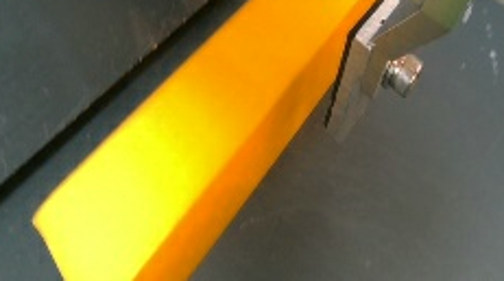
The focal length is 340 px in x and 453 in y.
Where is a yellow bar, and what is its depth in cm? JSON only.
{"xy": [125, 231], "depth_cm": 10.4}
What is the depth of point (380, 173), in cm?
15.4
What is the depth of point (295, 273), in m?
0.134
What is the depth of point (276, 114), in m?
0.132
